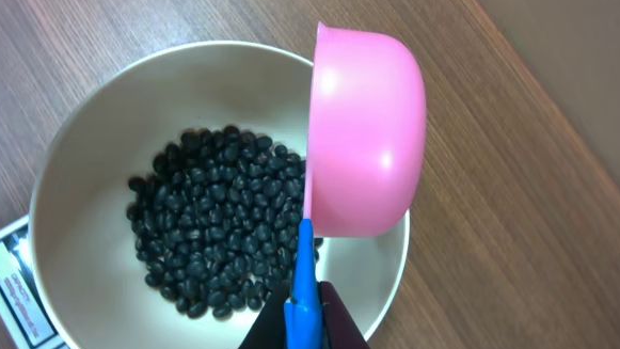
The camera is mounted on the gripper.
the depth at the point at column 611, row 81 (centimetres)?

Looking through the camera, the point at column 611, row 81 is about 30.4cm away.

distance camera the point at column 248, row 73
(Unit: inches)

Along the camera's viewing axis, the point at column 248, row 73 is 7.6in out.

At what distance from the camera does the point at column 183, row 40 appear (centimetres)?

From where the picture was taken, the point at column 183, row 40 is about 28.0cm away.

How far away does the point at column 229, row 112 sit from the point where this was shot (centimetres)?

The camera is separated from the point at column 229, row 112 by 21.9cm.

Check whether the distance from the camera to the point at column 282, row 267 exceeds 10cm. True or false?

True.

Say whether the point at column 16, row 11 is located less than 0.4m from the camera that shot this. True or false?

True.

